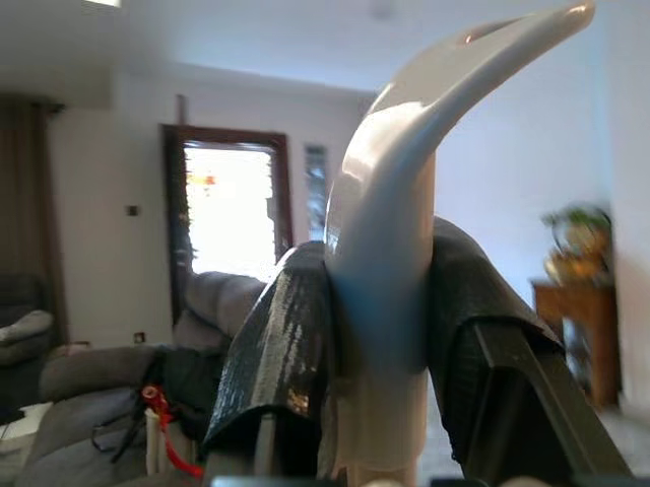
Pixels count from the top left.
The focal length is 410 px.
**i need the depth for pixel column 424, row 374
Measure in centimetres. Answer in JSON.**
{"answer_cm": 8.5}

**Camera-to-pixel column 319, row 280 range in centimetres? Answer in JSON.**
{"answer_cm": 6.8}

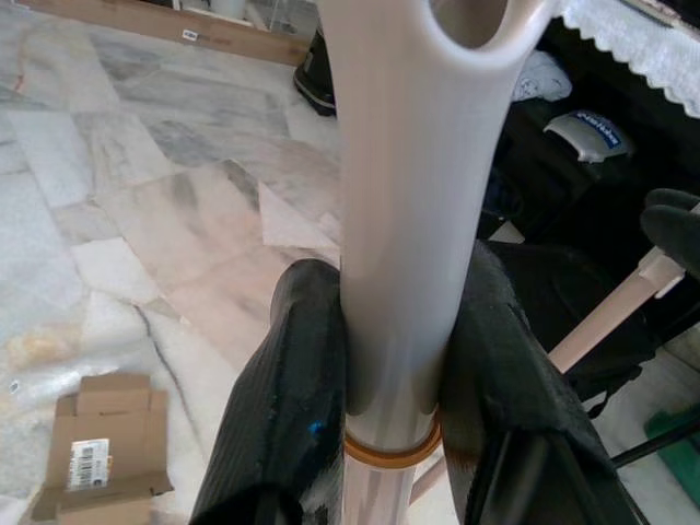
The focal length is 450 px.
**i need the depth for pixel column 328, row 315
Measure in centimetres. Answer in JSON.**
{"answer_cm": 7.1}

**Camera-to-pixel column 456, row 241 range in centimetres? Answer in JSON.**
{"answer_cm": 6.4}

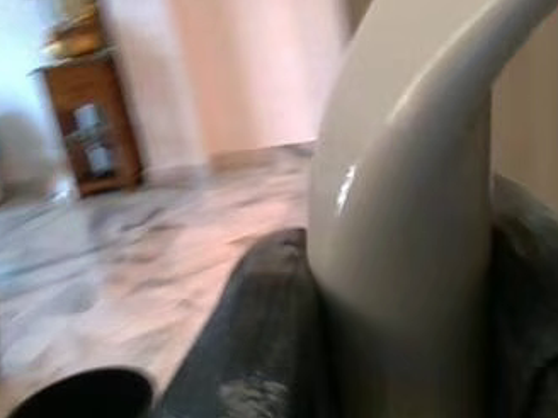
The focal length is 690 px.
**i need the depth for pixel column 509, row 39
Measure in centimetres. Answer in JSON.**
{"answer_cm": 5.9}

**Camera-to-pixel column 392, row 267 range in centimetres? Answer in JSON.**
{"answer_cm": 6.8}

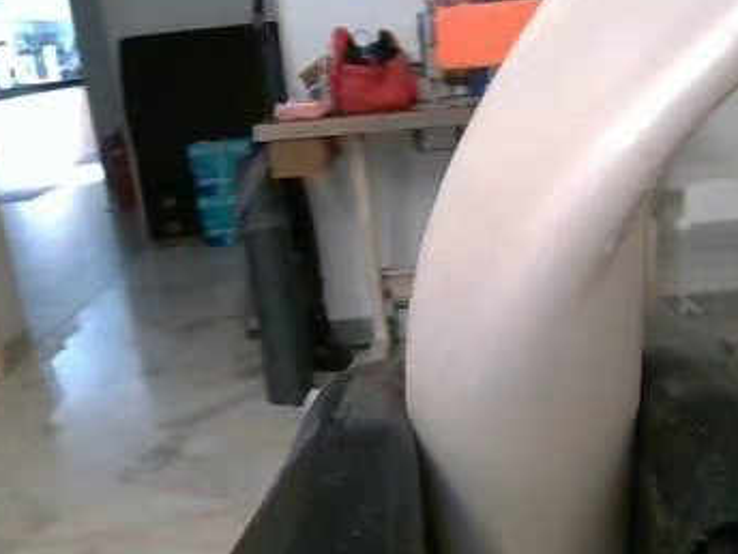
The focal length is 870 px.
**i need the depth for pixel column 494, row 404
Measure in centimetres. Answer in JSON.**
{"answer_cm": 6.9}

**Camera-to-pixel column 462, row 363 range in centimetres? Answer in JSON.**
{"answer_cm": 6.9}

